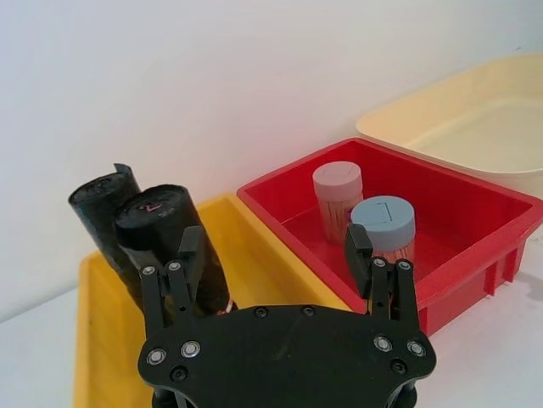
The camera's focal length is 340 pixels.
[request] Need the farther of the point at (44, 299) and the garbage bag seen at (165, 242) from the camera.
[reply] point at (44, 299)
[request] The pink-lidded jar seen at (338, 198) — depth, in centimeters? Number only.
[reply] 35.6
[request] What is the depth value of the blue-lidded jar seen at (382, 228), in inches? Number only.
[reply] 10.7
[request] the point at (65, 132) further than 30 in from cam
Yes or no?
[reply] No
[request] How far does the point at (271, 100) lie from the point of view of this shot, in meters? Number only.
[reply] 0.463
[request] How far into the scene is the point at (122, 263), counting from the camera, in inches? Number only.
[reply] 10.6
